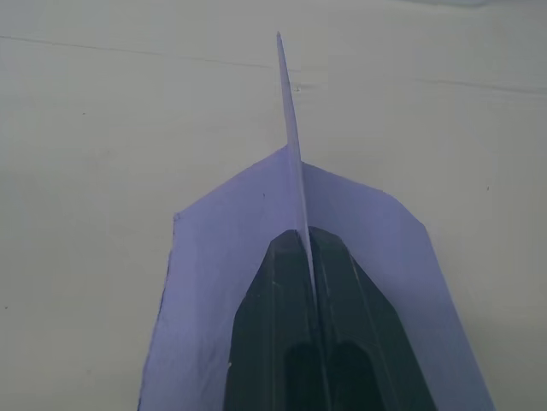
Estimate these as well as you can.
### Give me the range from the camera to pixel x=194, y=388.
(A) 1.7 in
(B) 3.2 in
B

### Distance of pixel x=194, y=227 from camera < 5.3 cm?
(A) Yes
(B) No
B

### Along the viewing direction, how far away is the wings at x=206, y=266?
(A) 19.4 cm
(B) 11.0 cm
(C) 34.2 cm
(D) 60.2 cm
B

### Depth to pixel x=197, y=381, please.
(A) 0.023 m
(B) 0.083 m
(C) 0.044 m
B

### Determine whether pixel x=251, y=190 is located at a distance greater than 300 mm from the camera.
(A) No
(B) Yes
A

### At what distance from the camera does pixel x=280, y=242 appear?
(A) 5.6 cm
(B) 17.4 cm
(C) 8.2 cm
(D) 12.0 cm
C

